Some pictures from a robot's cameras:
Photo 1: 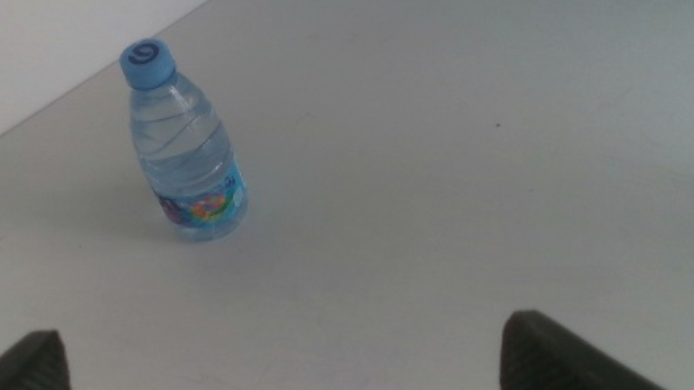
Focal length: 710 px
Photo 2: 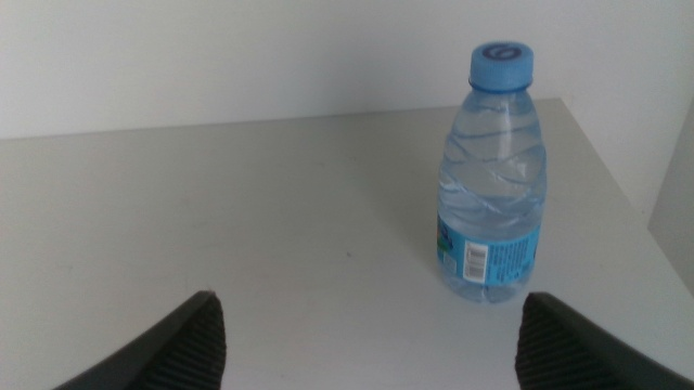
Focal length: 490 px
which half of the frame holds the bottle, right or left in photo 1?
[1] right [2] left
2
